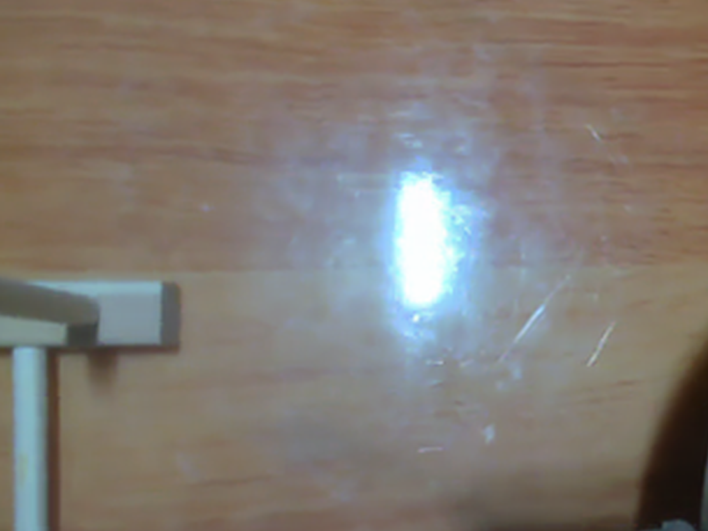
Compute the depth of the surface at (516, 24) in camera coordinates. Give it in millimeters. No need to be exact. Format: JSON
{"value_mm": 339}
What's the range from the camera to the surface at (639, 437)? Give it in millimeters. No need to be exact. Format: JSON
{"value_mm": 321}
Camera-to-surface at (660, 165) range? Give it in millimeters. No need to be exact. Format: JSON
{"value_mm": 330}
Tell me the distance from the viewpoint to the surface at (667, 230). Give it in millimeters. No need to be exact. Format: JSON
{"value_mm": 327}
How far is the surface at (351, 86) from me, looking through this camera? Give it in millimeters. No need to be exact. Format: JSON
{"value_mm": 341}
